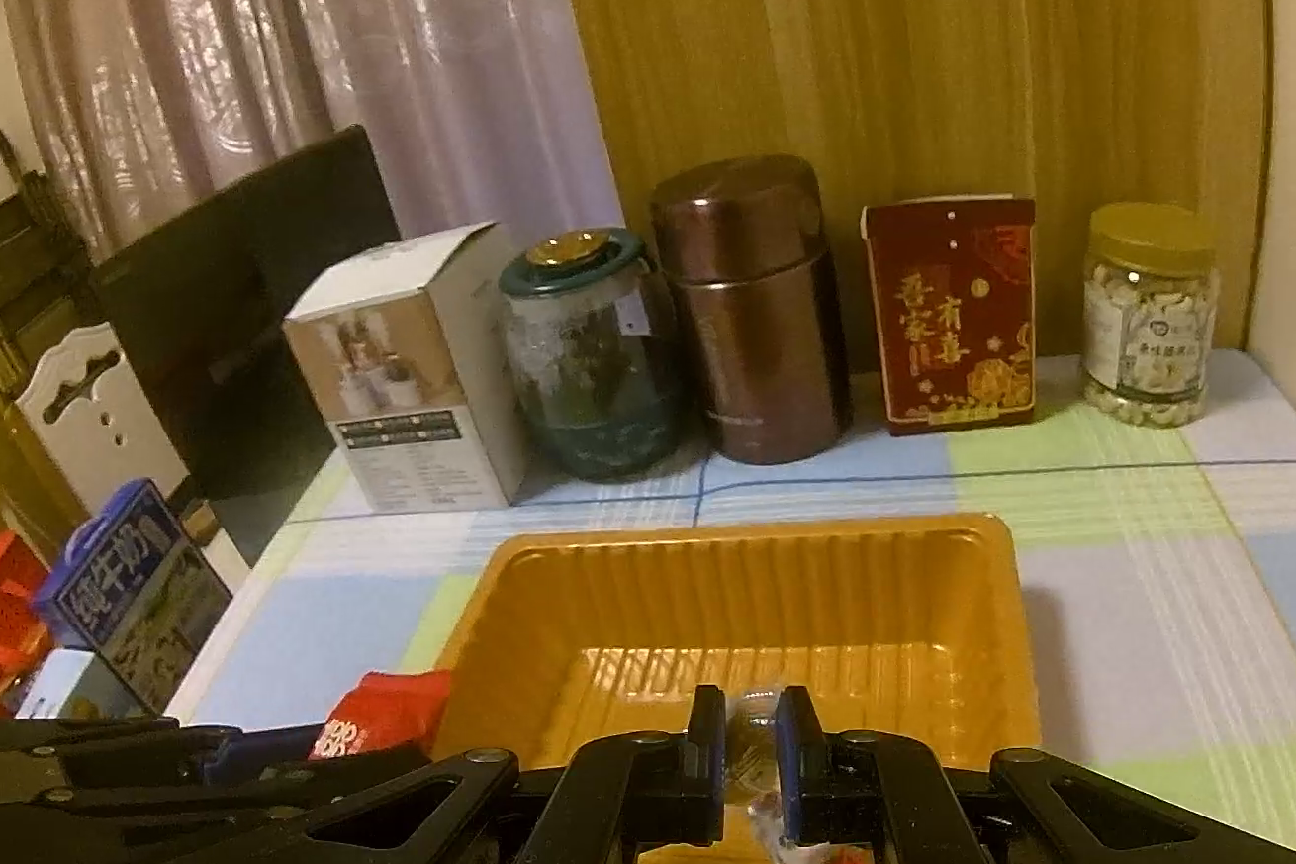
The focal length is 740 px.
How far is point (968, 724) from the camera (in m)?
0.320
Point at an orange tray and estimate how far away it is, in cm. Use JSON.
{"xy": [578, 638], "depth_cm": 40.8}
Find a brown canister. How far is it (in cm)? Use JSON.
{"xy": [742, 245], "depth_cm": 42.2}
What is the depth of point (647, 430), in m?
0.507
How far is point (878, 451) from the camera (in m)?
0.504
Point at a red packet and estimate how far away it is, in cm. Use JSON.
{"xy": [951, 263], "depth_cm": 42.3}
